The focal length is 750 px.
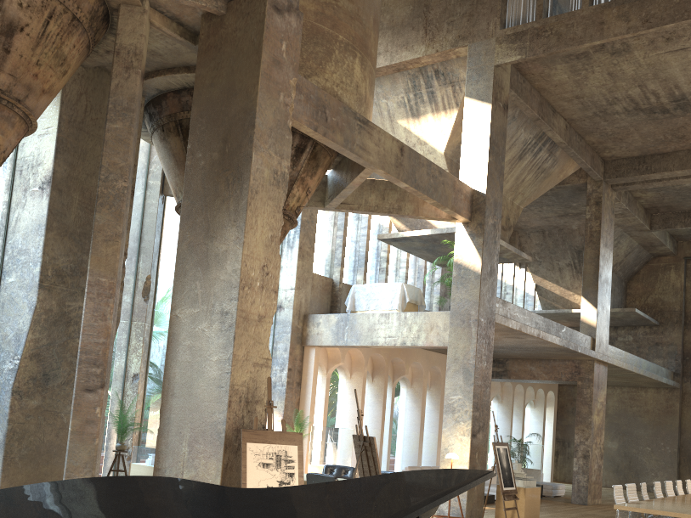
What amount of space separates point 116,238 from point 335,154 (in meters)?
4.93

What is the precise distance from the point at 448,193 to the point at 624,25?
13.7ft

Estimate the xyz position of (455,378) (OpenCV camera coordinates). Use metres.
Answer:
(2.09, 2.25, 13.92)

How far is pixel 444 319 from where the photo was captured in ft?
48.5

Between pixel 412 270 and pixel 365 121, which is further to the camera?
pixel 412 270

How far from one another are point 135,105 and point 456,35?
865 cm

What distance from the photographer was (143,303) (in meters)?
13.8

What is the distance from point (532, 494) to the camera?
13752 millimetres

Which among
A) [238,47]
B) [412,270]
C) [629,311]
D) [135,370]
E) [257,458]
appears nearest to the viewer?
[257,458]

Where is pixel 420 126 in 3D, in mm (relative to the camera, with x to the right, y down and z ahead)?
(1675, -2943, 17138)

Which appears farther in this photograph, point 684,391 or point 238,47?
point 684,391

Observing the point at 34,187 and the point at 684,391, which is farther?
the point at 684,391

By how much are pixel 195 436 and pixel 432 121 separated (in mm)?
10810

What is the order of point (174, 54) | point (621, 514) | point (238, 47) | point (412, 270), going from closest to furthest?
1. point (238, 47)
2. point (174, 54)
3. point (621, 514)
4. point (412, 270)

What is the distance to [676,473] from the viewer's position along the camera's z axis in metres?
26.1

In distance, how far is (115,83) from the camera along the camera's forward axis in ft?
29.4

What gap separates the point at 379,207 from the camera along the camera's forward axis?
14.5 m

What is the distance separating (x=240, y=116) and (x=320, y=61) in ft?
9.77

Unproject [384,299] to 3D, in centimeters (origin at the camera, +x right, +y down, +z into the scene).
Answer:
(87, 90, 1656)

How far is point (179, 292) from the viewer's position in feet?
28.4

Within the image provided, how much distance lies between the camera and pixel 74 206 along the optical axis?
1059 cm

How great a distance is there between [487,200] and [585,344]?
22.7ft

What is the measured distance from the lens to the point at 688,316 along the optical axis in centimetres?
2749
